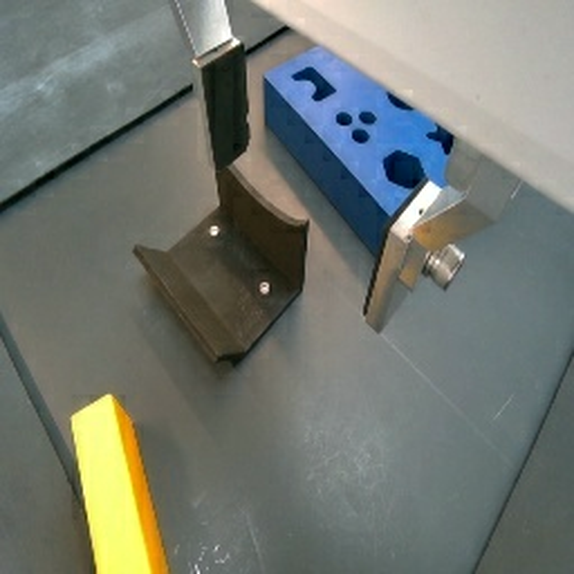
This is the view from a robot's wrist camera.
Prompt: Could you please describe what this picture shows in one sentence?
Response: A robot gripper's two metal fingers with dark pads reach over a grey surface holding a black bracket-like part, a blue block with shaped holes and a yellow bar.

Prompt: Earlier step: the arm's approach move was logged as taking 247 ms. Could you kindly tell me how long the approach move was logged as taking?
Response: The approach move was logged as taking 247 ms.

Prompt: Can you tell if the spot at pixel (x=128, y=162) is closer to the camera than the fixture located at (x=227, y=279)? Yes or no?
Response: No

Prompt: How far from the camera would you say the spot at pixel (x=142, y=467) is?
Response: ~0.269 m

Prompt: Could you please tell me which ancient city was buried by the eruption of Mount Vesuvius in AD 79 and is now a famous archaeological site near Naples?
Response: Pompeii was buried by the eruption of Mount Vesuvius in AD 79.

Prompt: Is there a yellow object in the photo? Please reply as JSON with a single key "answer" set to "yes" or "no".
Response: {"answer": "yes"}

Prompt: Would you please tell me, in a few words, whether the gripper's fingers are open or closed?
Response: Open, spread apart

